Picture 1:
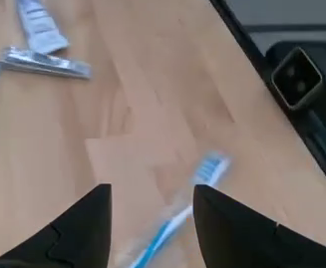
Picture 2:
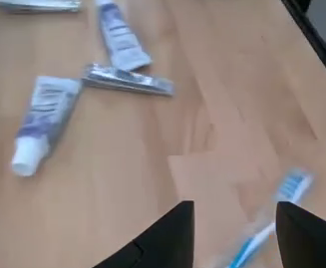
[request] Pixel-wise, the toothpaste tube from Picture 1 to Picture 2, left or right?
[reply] right
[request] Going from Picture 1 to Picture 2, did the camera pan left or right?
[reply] left
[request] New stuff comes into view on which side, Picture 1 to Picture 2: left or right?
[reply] left
